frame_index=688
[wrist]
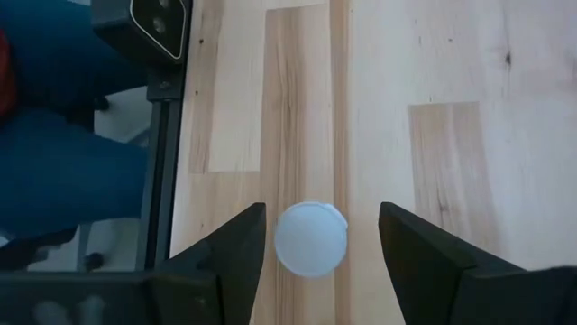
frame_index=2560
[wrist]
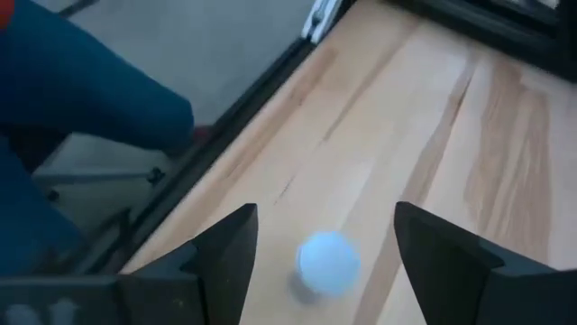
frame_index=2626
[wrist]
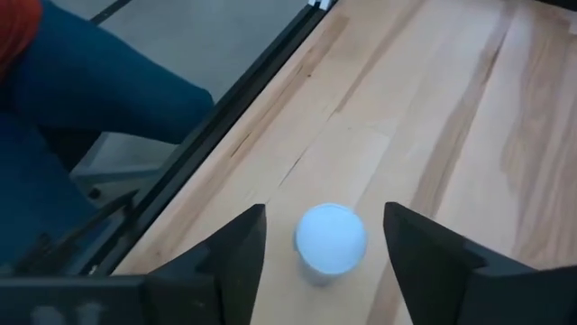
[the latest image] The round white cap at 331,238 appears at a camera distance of ten centimetres.
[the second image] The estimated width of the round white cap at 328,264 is three centimetres.
